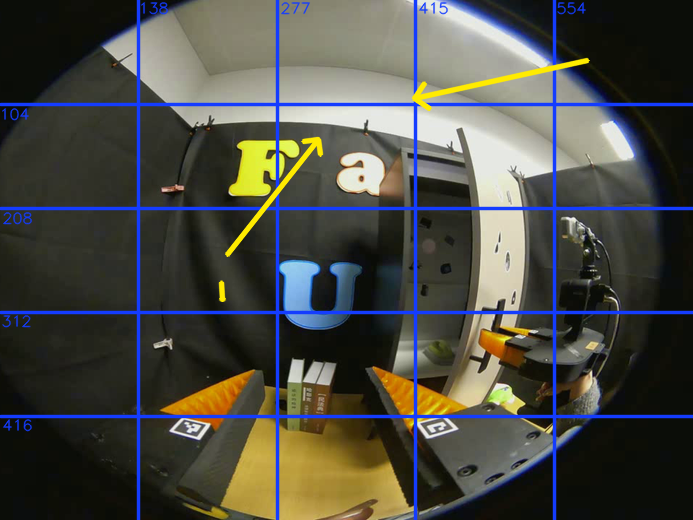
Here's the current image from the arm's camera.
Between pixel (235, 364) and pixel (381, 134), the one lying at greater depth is pixel (381, 134).
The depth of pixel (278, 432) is 54.0 cm.
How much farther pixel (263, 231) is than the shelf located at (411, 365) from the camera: 23.3 cm.
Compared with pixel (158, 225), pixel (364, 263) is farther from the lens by 32.1 cm.
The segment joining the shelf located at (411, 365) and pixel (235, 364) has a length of 67.6 cm.
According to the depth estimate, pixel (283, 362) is 82.7 cm from the camera.
